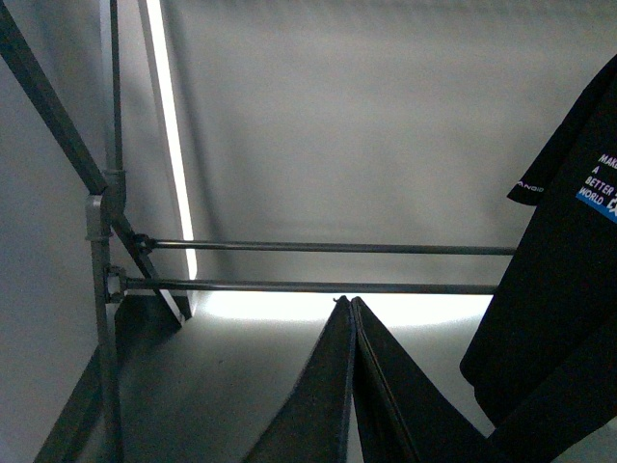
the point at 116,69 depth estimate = 83 centimetres
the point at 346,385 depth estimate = 7 centimetres
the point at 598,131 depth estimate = 60 centimetres
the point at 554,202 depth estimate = 66 centimetres
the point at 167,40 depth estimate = 103 centimetres
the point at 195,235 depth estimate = 138 centimetres
